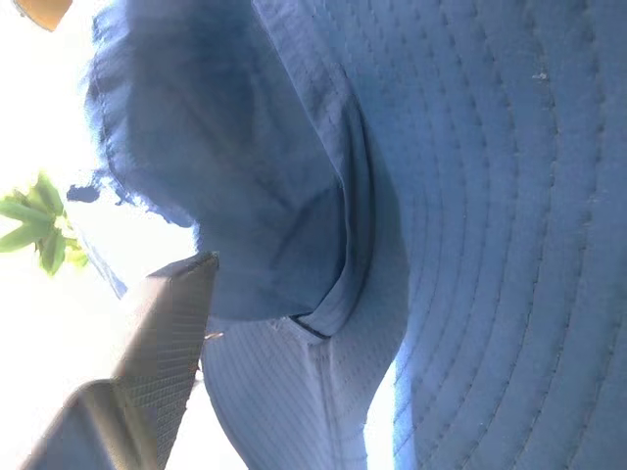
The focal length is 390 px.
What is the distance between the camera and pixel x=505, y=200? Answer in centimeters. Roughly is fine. 9 cm.
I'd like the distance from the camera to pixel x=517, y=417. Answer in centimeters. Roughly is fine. 9 cm.
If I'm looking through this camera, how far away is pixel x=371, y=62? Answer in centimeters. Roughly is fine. 12 cm.
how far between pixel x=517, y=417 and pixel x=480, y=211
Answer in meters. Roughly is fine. 0.05 m.
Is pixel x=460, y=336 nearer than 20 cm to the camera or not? Yep.
